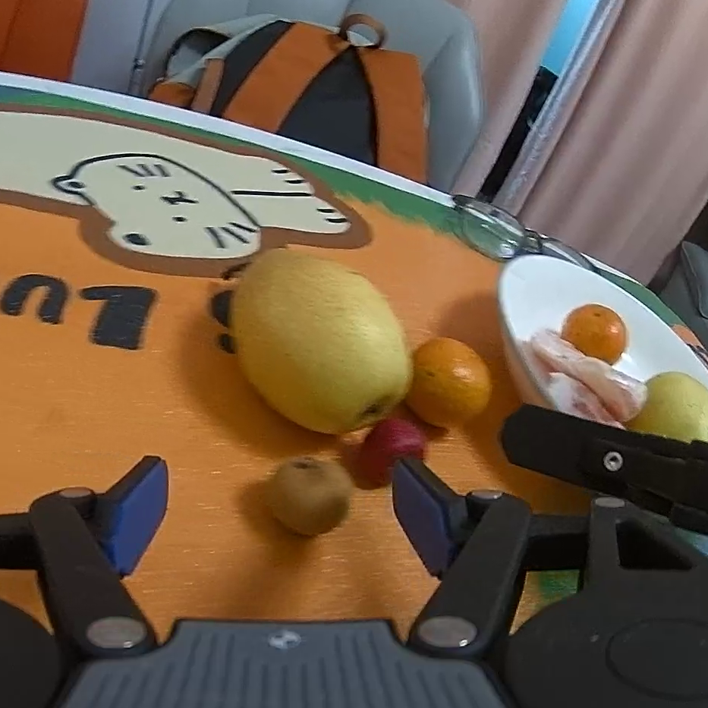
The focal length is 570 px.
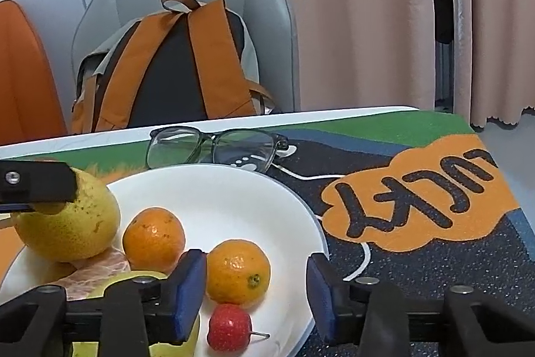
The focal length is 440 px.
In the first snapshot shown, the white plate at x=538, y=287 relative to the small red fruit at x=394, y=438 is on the right.
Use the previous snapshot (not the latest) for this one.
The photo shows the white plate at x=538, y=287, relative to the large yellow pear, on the right.
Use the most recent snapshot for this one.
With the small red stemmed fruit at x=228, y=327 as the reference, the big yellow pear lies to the left in the picture.
